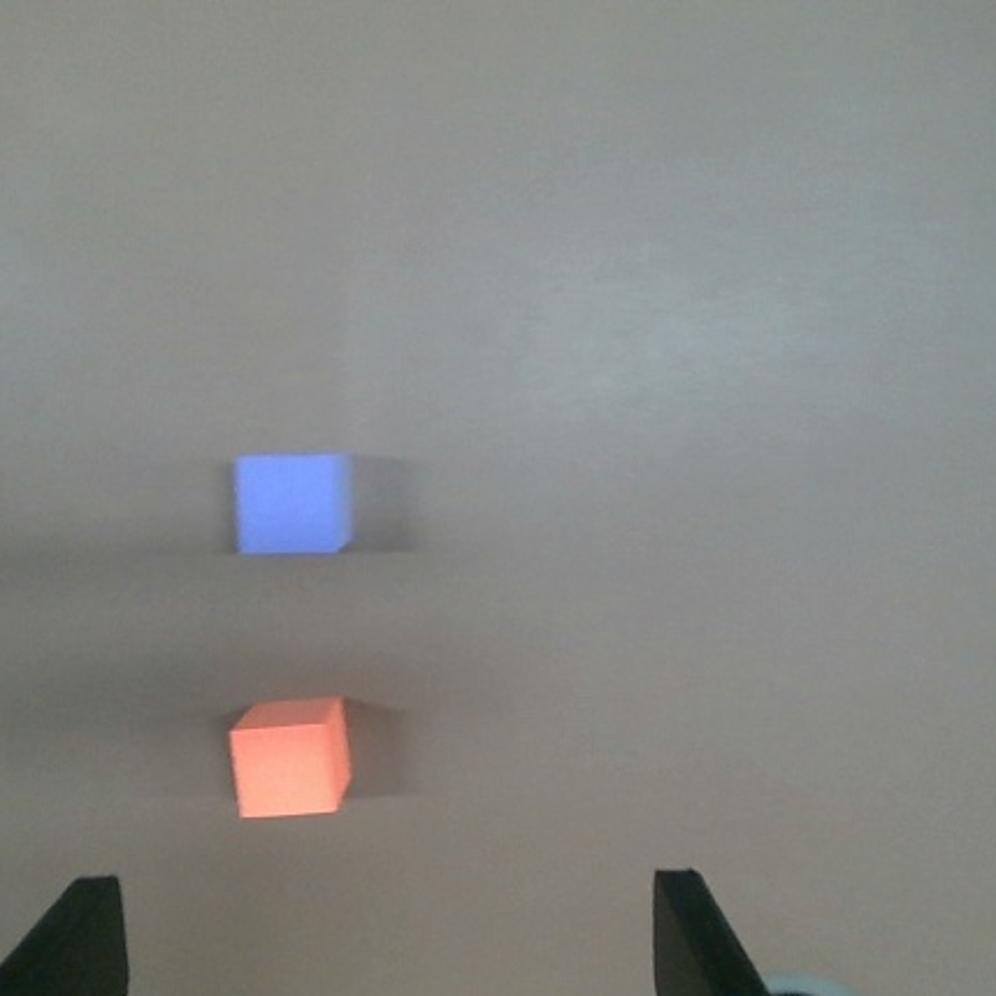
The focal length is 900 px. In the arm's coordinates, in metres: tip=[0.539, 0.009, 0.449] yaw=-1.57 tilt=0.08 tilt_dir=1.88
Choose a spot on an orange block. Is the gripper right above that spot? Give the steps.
Orange block: at (291, 753)
Where the gripper would land: (477, 555)
Gap right in the picture ≈ -0.117 m
Gap up in the picture ≈ -0.118 m
Picture right, in the arm's axes = (cos(yaw), sin(yaw)) = (cos(-1.57), sin(-1.57)) = (0.001, -1.000)
Picture up, in the arm's axes = (-sin(yaw), cos(yaw)) = (1.000, 0.001)
Move = gap right × picture right + gap up × picture up = -0.117 × (0.001, -1.000) + (-0.118) × (1.000, 0.001) = (-0.118, 0.117) m
Target = tip + move = (0.539, 0.009) + (-0.118, 0.117) = (0.421, 0.126) m
Distance to move = √((-0.118)² + 0.117²) = 0.166 m
Lined up (within 0.02 m)? 0.166 ≥ 0.02, so no
